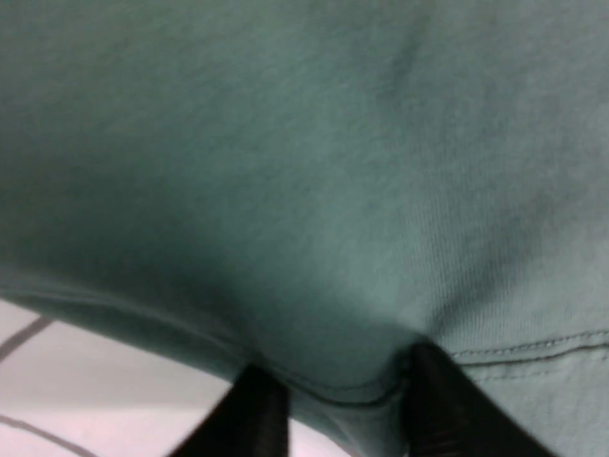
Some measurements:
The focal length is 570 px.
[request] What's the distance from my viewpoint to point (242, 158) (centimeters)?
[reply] 9.8 cm
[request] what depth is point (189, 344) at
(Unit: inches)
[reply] 4.6 in
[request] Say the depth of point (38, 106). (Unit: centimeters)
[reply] 8.9 cm
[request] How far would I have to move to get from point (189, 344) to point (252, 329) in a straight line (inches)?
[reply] 0.6 in
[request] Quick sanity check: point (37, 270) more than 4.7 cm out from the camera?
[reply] Yes
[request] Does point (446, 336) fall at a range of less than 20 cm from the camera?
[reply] Yes
